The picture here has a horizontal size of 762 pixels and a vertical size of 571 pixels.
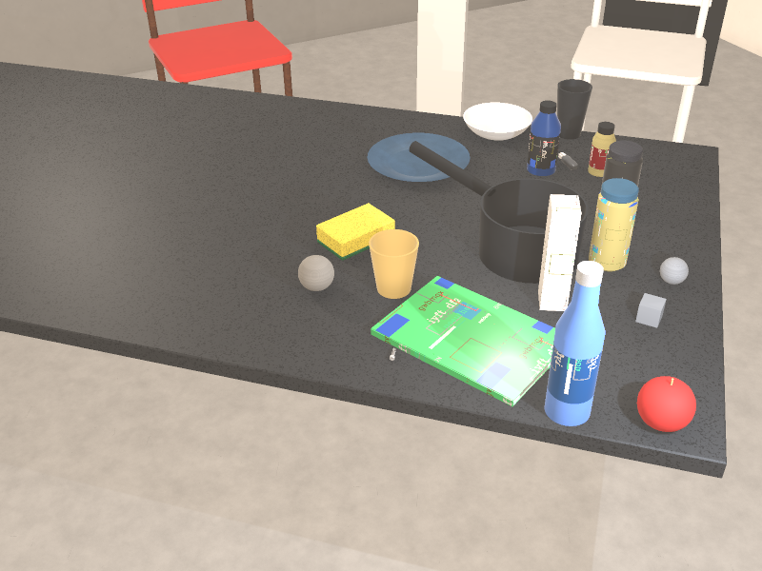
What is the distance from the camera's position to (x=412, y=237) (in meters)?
1.33

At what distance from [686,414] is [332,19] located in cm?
376.4

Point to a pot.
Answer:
[512,212]

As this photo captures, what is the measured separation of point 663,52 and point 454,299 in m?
2.15

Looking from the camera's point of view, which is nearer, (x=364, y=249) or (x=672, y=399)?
(x=672, y=399)

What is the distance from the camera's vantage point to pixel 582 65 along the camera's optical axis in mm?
3013

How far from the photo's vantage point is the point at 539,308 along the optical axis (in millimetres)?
1322

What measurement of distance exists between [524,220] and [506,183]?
0.283ft

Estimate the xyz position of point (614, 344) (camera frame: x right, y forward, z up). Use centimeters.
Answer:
(33.8, 125.4, -8.6)

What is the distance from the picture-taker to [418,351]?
4.036 ft

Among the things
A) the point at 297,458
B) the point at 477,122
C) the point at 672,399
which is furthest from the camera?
the point at 297,458

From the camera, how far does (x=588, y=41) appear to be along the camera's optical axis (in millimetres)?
3188

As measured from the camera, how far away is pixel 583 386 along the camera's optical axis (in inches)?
42.74

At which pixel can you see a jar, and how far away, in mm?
(613, 224), 1340 mm

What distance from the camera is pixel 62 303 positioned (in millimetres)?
1348

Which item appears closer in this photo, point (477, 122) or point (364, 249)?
point (364, 249)

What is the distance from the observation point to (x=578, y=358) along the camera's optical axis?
1057mm

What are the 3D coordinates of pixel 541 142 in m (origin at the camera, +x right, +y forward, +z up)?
(0.297, 1.609, 0.266)

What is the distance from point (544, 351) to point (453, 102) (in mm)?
1910
